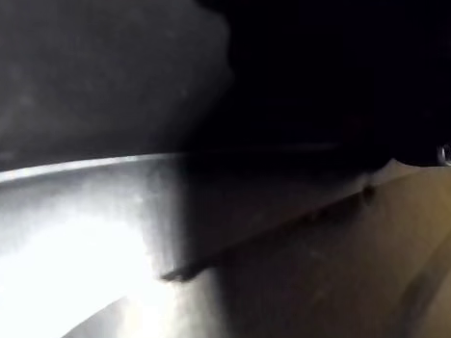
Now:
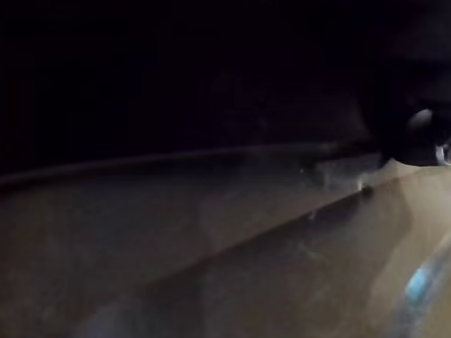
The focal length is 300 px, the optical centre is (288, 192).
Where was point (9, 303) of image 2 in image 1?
on the gripper
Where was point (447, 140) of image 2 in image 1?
on the gripper
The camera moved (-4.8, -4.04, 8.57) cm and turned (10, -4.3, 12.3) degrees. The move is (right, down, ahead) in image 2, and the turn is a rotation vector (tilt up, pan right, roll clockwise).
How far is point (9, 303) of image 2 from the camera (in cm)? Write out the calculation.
In image 1: it moves with the camera, so can't triangulate
Depth by eye ≈ 4.2 cm
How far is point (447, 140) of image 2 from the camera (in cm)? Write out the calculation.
In image 1: it moves with the camera, so can't triangulate
Depth by eye ≈ 8.3 cm
